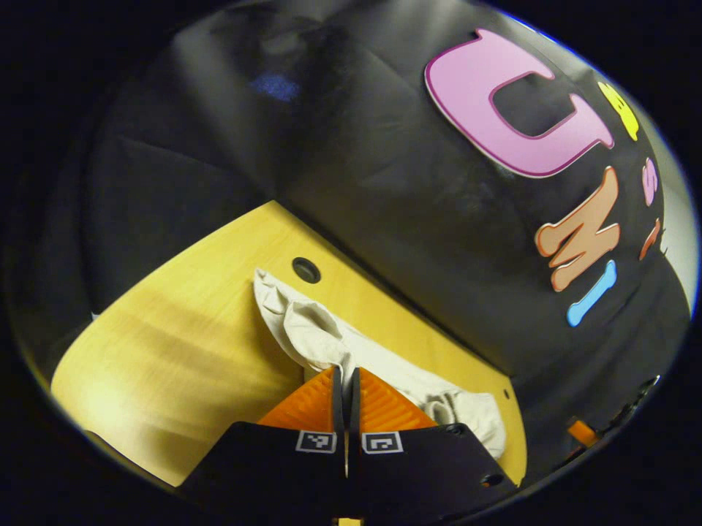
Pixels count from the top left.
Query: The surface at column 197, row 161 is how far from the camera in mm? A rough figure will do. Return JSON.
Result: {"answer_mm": 298}
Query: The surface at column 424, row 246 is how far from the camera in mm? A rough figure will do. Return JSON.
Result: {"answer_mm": 398}
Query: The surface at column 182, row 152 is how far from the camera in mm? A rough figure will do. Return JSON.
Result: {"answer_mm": 272}
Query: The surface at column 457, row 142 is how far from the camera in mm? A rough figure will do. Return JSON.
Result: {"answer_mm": 288}
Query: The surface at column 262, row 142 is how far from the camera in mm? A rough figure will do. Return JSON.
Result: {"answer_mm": 317}
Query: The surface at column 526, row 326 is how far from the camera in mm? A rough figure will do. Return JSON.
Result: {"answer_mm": 419}
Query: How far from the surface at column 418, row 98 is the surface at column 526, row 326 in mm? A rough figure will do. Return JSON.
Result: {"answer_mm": 568}
